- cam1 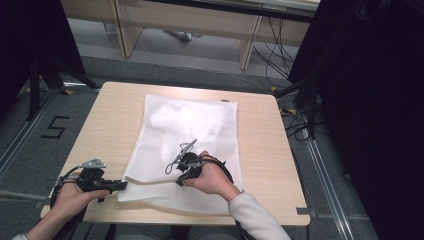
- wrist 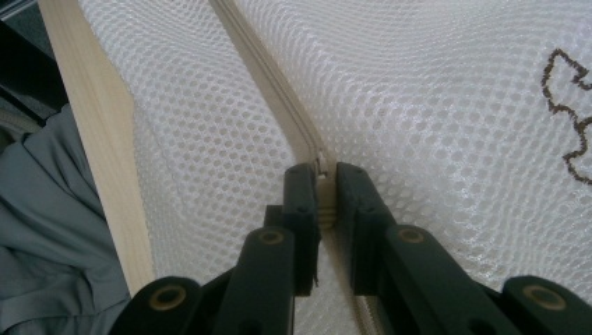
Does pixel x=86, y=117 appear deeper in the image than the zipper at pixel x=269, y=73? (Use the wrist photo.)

yes

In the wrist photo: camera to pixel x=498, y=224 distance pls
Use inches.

approximately 3.6 in

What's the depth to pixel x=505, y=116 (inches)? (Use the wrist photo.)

approximately 4.1 in

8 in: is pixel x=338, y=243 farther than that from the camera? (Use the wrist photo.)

no

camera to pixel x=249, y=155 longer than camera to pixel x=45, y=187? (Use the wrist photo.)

no

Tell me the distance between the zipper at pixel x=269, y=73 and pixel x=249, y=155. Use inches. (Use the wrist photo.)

approximately 1.4 in

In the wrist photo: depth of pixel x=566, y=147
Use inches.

approximately 3.7 in

